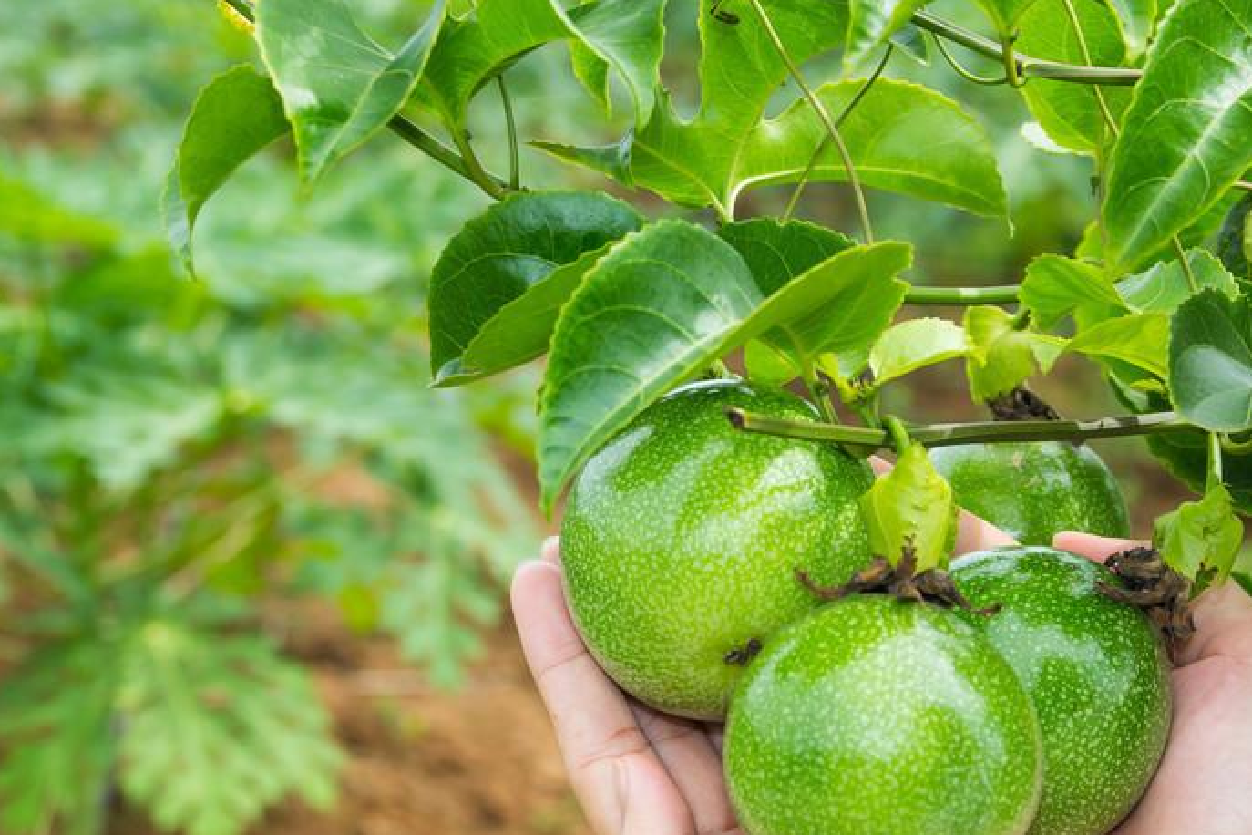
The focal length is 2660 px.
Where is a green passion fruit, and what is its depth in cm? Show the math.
Location: (706, 542)
Edge pixels: (605, 668), (810, 407)
Size in the image = √((810 - 605)² + (668 - 407)²) = 332 px
True size ≈ 6.5 cm
Distance from the camera = focal length × true size / size in the image = 2660 × 6.5 / 332 = 52.1 cm
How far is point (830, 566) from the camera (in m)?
0.523
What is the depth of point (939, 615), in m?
0.514
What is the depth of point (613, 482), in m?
0.528
